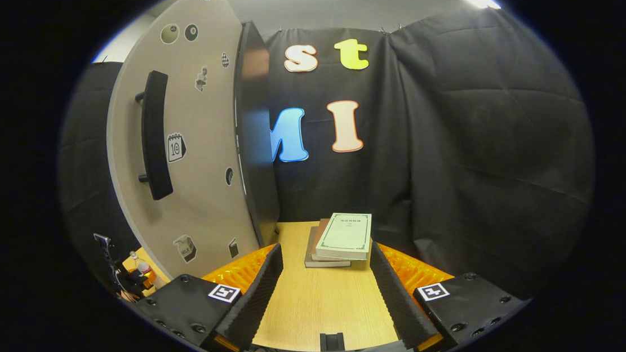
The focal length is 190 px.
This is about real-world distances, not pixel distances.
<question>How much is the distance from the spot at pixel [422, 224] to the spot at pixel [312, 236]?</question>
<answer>56.1 centimeters</answer>
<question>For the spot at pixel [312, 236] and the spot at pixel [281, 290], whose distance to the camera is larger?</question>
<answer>the spot at pixel [312, 236]</answer>
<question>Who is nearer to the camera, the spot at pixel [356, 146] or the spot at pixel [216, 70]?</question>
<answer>the spot at pixel [216, 70]</answer>
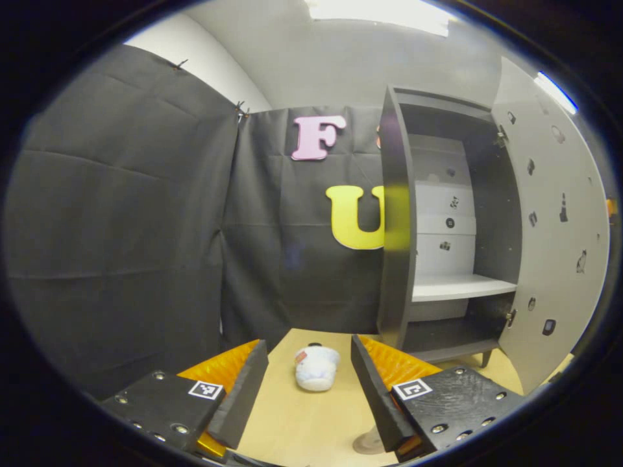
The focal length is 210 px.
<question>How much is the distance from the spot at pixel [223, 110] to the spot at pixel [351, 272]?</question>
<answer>128.8 centimeters</answer>
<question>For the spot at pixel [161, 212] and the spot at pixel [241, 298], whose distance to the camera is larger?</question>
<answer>the spot at pixel [241, 298]</answer>
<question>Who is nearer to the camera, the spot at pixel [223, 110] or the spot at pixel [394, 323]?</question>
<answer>the spot at pixel [394, 323]</answer>
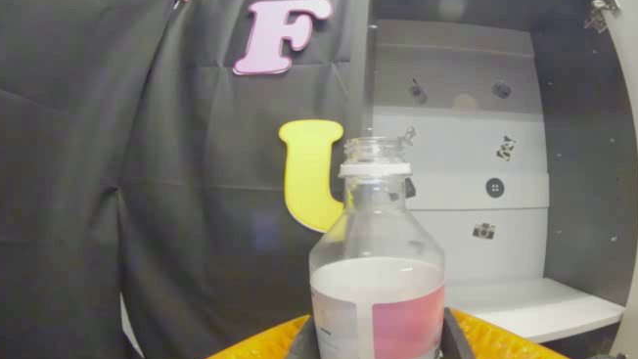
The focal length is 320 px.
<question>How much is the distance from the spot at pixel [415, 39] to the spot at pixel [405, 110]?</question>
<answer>20.8 centimeters</answer>
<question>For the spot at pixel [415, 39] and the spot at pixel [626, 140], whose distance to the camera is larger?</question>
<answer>the spot at pixel [415, 39]</answer>
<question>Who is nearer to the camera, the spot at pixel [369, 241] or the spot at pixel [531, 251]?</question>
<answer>the spot at pixel [369, 241]</answer>
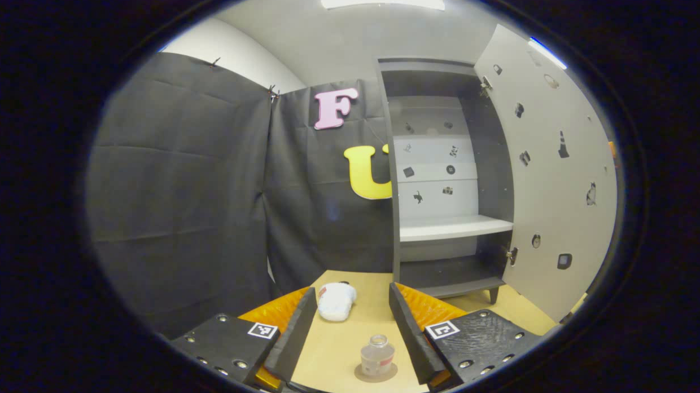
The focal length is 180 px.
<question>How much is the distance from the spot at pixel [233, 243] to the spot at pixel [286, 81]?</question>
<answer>252.7 centimeters</answer>
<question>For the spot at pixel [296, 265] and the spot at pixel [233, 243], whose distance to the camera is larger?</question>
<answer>the spot at pixel [296, 265]</answer>
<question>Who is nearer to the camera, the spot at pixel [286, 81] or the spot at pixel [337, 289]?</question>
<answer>the spot at pixel [337, 289]</answer>
